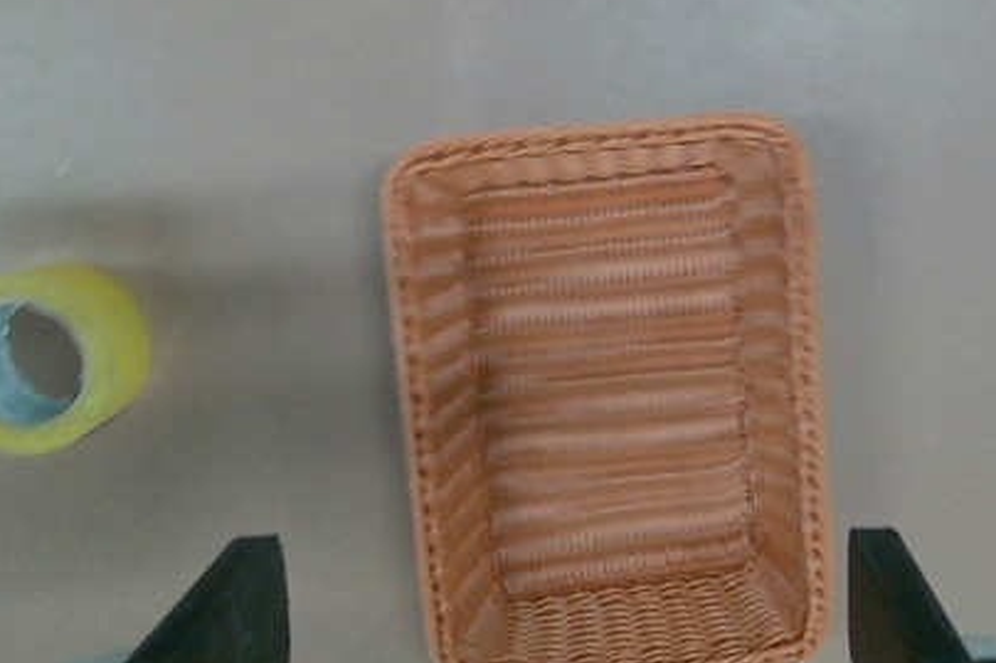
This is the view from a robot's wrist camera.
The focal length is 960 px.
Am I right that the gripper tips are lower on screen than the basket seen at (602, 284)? yes
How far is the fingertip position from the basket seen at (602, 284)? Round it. 44cm
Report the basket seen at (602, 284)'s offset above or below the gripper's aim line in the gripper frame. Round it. down 4cm
